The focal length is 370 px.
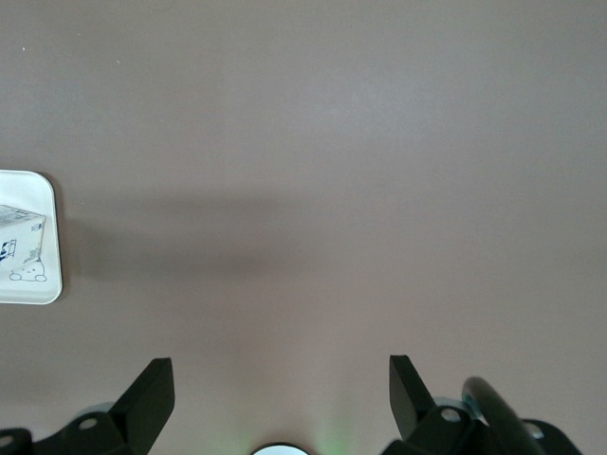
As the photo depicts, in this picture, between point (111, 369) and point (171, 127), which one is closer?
point (171, 127)

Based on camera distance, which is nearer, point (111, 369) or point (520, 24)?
point (520, 24)

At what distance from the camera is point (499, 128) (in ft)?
1.831

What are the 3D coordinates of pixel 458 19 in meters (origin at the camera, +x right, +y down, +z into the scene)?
(0.220, -0.302, 0.524)

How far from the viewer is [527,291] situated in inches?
24.34

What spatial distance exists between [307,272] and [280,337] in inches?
5.07

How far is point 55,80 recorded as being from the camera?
0.540 m

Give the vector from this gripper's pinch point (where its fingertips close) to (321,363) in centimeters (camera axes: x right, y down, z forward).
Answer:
(4.0, 17.8, 48.3)

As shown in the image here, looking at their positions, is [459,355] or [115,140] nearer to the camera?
[115,140]

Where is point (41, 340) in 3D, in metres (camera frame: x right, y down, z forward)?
(-0.461, 0.195, 0.634)

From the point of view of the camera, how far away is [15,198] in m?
0.575

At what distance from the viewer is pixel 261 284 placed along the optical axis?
0.613 meters

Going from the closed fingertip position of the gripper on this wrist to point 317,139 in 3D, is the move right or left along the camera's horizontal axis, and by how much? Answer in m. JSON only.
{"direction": "right", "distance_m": 0.028}

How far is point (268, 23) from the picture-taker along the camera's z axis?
52.4 centimetres

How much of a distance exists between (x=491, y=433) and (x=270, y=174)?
503mm

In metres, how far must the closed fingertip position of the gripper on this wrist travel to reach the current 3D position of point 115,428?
0.076

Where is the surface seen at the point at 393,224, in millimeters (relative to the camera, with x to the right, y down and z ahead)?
(141, -8, 591)

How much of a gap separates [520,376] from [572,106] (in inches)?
18.28

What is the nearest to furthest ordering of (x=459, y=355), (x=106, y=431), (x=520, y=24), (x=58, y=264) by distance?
(x=106, y=431) → (x=520, y=24) → (x=58, y=264) → (x=459, y=355)

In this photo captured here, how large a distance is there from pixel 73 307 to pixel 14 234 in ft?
0.527

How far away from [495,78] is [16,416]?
998 mm

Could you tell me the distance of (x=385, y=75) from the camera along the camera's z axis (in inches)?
21.28

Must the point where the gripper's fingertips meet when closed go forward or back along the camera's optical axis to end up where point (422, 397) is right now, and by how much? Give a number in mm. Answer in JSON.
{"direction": "back", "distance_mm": 49}

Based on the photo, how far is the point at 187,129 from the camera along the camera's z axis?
21.91 inches

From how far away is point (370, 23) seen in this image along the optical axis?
1.721 feet

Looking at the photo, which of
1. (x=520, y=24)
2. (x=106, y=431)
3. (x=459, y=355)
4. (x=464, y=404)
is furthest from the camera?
(x=459, y=355)

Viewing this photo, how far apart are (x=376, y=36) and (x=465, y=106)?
0.169 m
